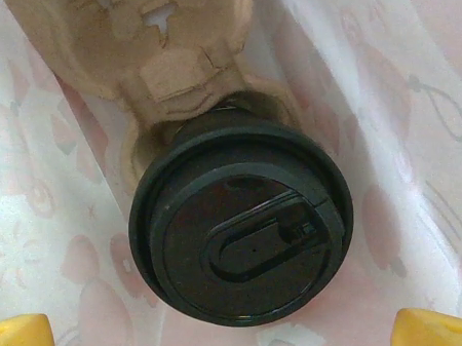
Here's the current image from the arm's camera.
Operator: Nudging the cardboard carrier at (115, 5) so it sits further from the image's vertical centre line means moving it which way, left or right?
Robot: Left.
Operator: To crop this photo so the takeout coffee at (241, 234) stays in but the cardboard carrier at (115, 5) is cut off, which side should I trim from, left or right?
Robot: Left.
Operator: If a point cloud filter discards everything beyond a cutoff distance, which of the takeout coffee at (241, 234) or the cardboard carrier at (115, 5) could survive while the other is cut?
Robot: The takeout coffee.
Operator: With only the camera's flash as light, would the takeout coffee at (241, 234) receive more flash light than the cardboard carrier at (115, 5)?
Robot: Yes.
